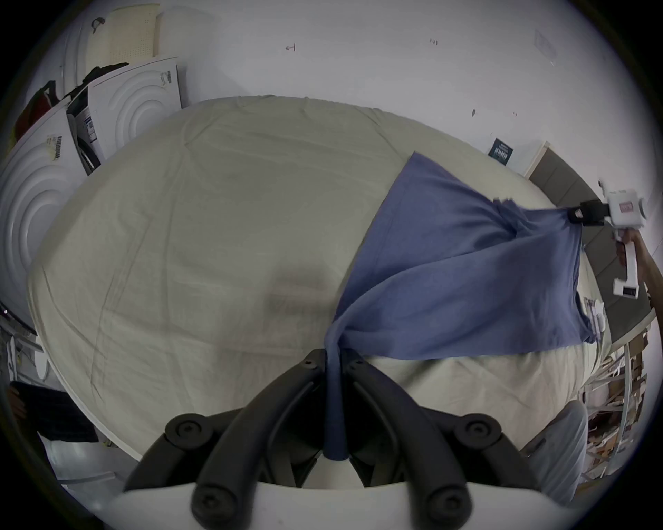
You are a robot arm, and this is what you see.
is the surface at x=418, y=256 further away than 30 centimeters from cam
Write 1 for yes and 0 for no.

0

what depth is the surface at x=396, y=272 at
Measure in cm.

approx. 18.5 centimeters

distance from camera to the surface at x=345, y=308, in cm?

approx. 15.7 centimeters

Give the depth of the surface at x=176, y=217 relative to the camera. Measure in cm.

approx. 18.6 centimeters

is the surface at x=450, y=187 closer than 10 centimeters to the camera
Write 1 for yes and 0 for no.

0

